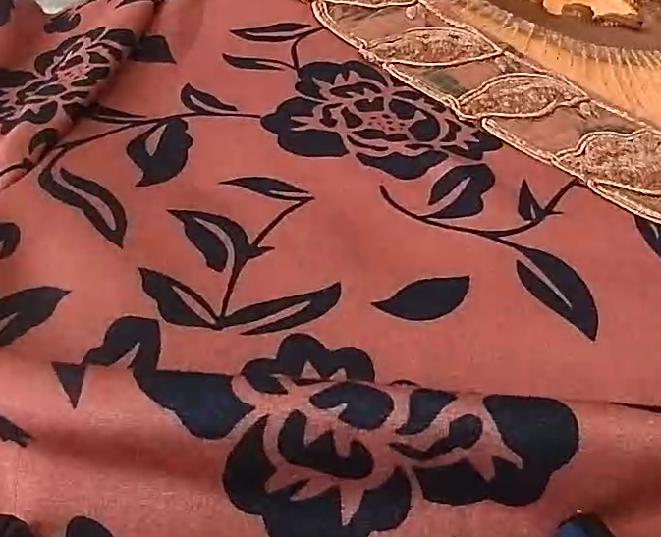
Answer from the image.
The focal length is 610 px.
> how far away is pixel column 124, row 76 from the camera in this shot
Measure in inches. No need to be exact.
8 in.
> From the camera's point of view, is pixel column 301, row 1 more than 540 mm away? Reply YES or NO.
NO.
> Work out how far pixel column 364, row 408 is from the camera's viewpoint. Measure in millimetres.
99 mm.
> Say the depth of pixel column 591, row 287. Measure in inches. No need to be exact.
6 in.
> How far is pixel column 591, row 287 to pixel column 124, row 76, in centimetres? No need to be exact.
17 cm.
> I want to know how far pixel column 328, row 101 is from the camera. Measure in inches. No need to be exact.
8 in.
